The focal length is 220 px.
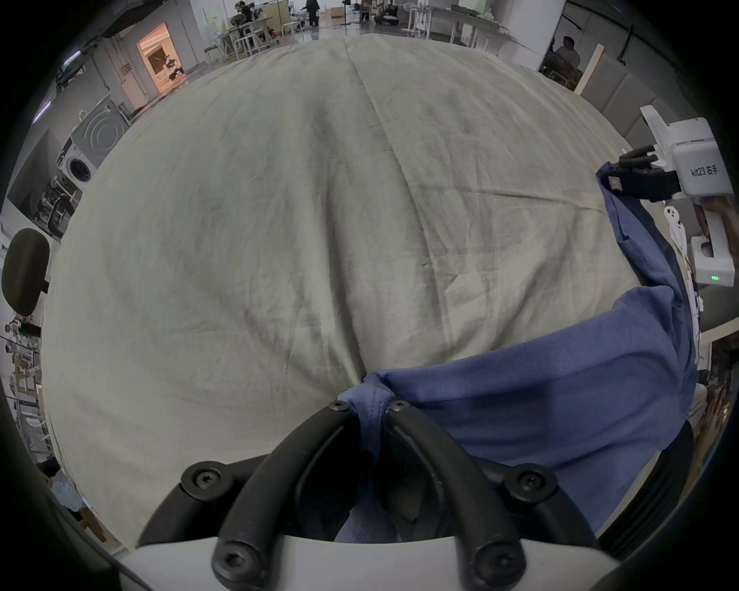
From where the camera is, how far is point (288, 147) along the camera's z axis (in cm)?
13.1

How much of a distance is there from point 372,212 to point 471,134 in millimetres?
132

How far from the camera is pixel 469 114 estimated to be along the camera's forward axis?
15.6cm

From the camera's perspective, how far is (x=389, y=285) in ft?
0.335

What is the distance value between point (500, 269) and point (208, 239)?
174 millimetres

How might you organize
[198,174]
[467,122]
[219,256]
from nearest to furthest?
[219,256], [198,174], [467,122]

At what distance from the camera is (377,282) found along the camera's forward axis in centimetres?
10.3

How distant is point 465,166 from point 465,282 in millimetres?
90

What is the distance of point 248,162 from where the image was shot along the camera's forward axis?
0.128 metres

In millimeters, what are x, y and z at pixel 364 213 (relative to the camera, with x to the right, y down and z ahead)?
(-3, -45, 113)

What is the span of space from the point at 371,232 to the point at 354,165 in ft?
0.179

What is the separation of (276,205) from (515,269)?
0.144 metres

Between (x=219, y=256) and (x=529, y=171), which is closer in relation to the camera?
(x=219, y=256)

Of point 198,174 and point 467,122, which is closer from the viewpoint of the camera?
point 198,174

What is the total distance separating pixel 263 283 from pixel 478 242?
0.117m

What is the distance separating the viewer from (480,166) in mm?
130

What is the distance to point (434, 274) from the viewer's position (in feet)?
0.341

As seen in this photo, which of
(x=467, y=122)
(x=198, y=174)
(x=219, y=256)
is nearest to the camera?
(x=219, y=256)

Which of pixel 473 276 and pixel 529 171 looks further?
pixel 529 171

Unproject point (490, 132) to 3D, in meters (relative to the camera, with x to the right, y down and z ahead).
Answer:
(0.114, -0.155, 0.147)

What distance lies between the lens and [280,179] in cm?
12.1

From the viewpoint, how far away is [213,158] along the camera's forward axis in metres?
0.133

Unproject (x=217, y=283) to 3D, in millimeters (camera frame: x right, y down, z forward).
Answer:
(-84, -7, 101)
